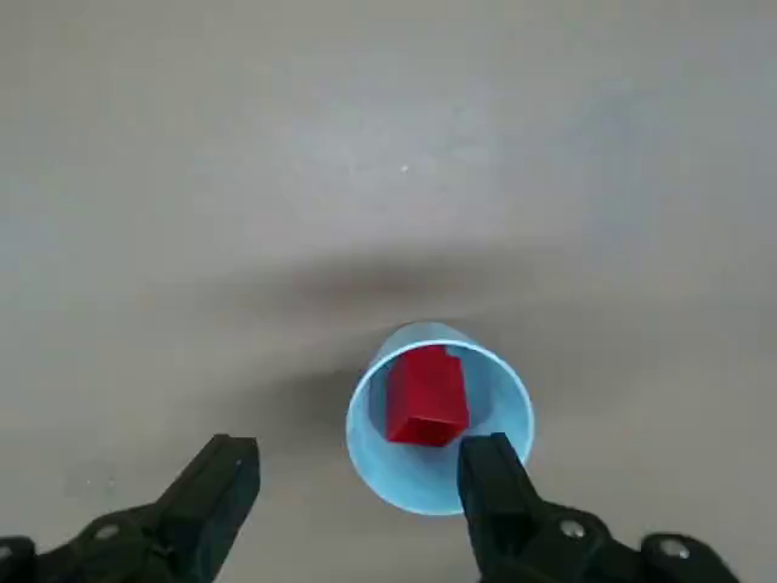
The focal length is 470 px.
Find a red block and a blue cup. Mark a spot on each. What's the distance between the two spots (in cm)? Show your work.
Red block: pixel (427, 412), depth ≈ 21.6 cm
Blue cup: pixel (414, 476), depth ≈ 21.9 cm
Gap in the image plane ≈ 3.1 cm
Depth gap = 21.9 − 21.6 = 0.3 cm
Distance = √(gap in the image plane² + depth gap²) = √(3.1² + 0.3²) = 3.1 cm
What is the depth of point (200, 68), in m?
0.246
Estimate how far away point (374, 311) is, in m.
0.268
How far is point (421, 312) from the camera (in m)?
0.268
